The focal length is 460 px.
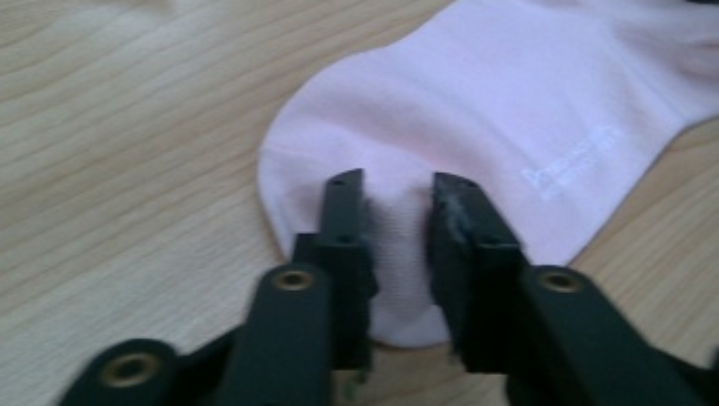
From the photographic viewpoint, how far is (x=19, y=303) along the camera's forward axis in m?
0.095

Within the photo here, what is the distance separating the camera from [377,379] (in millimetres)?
100

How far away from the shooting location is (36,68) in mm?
123

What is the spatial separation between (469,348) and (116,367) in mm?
55

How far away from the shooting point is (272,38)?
0.141m

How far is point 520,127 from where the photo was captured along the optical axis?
0.420ft

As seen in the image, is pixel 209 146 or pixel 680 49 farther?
pixel 680 49

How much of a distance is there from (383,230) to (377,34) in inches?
3.09

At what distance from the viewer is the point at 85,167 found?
112mm

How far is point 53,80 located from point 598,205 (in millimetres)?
148

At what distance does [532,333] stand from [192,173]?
88 mm

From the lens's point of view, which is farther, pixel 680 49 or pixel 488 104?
pixel 680 49

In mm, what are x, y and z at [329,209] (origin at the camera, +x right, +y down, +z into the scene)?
(-6, 1, 85)

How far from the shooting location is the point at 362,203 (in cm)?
8.9

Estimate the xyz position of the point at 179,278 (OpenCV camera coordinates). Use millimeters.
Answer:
(-41, 17, 103)

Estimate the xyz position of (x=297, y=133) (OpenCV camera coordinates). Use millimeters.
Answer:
(-15, -17, 110)

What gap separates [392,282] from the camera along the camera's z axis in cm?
9.4

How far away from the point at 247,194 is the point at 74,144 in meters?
0.046

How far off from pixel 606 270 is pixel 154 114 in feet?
0.416

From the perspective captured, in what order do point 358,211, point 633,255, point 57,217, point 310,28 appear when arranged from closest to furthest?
point 358,211 → point 57,217 → point 633,255 → point 310,28

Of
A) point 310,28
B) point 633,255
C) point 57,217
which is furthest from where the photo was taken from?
point 310,28

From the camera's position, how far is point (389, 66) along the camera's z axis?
129 mm

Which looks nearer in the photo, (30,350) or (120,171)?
(30,350)
